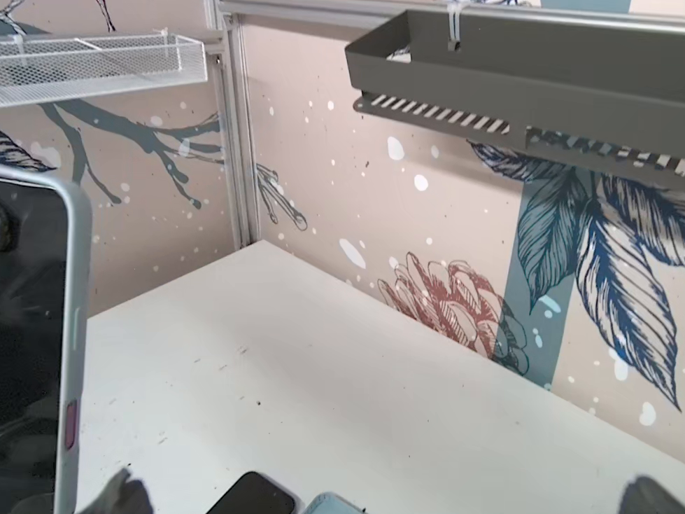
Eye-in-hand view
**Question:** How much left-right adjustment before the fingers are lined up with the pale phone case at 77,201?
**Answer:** 122mm to the left.

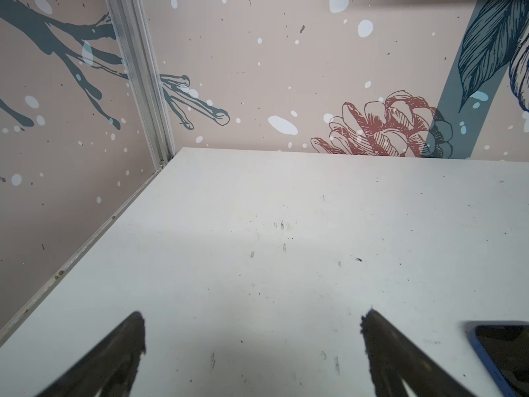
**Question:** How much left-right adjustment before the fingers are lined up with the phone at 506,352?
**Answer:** 197mm to the right.

